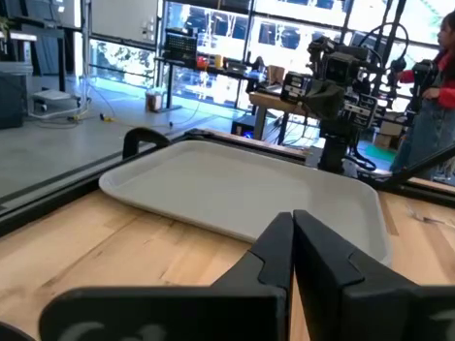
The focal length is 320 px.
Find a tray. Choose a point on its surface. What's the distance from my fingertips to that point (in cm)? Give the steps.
Where the fingertips would meet: at (291, 224), depth: about 11.0 cm
Tray: at (204, 182), depth: about 58.8 cm
Ahead = object depth - fingertip depth = 58.8 - 11.0 = 47.8 cm
Right of the fingertips: about -11.8 cm
Down from the fingertips: about 0.5 cm
Distance = sqrt(ahead^2 + right^2 + down^2) = sqrt(47.8^2 + (-11.8)^2 + 0.5^2) = 49.2 cm
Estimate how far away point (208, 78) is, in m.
4.318
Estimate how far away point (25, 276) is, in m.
0.304
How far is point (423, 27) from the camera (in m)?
3.769
